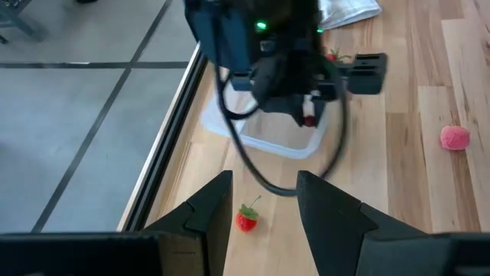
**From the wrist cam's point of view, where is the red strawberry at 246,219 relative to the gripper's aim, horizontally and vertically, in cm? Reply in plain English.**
You'd go 1.1 centimeters to the left and 14.6 centimeters down.

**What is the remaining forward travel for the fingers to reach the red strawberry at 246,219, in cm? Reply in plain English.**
Around 16.5 centimeters to go.

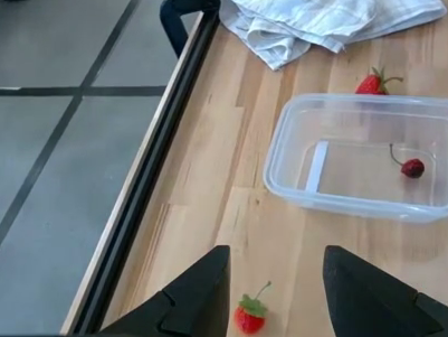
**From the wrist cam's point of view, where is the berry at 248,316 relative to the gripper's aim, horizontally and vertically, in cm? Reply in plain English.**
You'd go 1.3 centimeters to the left and 14.6 centimeters down.

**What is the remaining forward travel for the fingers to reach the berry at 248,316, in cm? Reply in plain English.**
Around 16.6 centimeters to go.

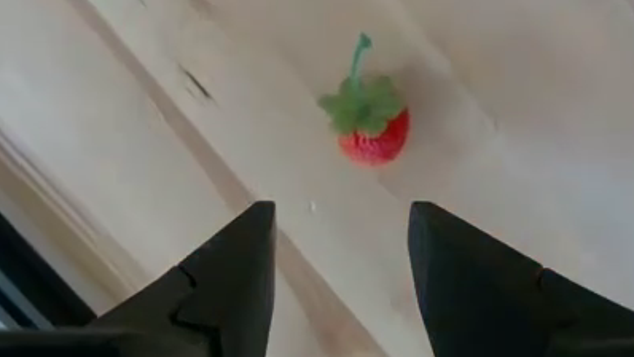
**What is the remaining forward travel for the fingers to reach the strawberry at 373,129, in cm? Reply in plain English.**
Around 6.8 centimeters to go.

